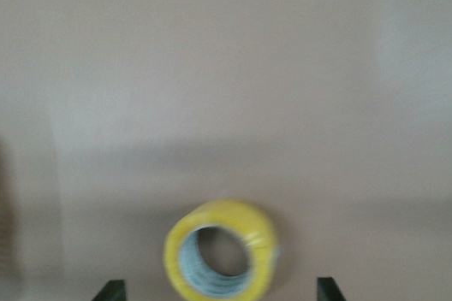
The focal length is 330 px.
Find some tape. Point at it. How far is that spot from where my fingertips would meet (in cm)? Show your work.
Where the fingertips would meet: at (223, 284), depth ≈ 16.4 cm
Tape: at (215, 292), depth ≈ 33.8 cm
Forward = object depth − fingertip depth = 33.8 − 16.4 = 17.4 cm
Right of the fingertips ≈ -2.0 cm
Down from the fingertips ≈ 7.2 cm
Straight-line distance = √(forward² + right² + down²) = √(17.4² + (-2.0)² + 7.2²) = 18.9 cm
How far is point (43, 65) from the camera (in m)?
0.389
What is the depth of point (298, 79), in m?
0.339
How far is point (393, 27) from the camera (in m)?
0.314
